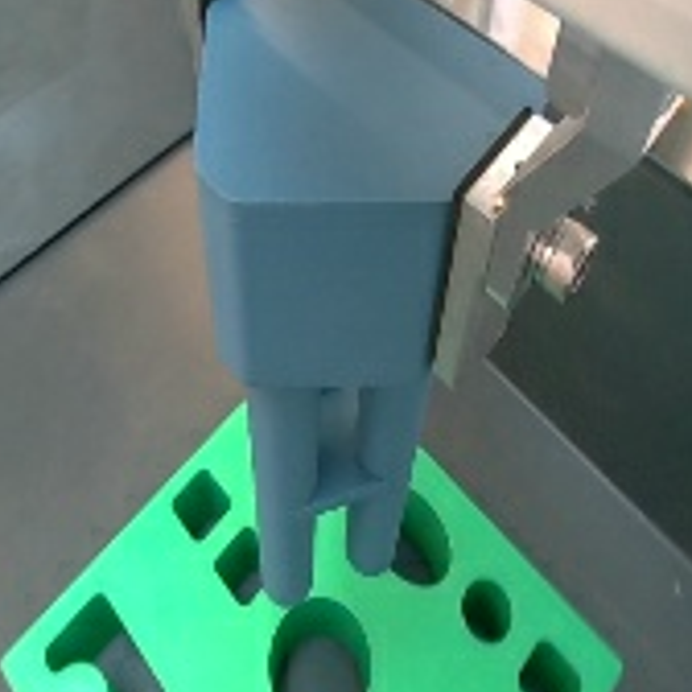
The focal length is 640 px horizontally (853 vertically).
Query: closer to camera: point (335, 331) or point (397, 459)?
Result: point (335, 331)
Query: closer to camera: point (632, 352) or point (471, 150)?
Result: point (471, 150)
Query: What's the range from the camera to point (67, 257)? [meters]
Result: 0.510
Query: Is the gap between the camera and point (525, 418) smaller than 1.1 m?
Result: yes
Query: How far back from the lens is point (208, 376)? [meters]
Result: 0.464
